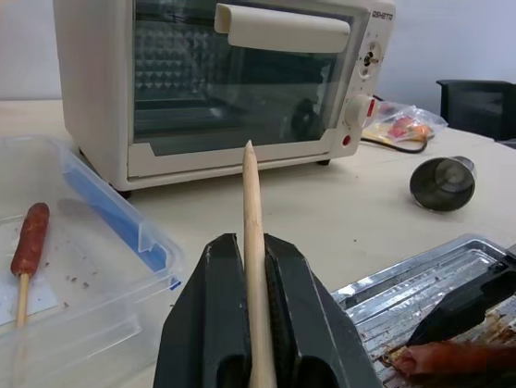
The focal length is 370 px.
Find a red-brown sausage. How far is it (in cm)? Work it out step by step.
Location: (28, 255)
Endpoints: (21, 236), (43, 243)
Apparent size = sqrt((43 - 21)**2 + (243 - 236)**2) = 23 px
Actual size ~ 1.5 cm
Distance = focal length * actual size / apparent size = 370 * 1.5 / 23 = 24.1 cm
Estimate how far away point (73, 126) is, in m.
0.41
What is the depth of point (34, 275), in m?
0.25
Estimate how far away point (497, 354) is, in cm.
21.0
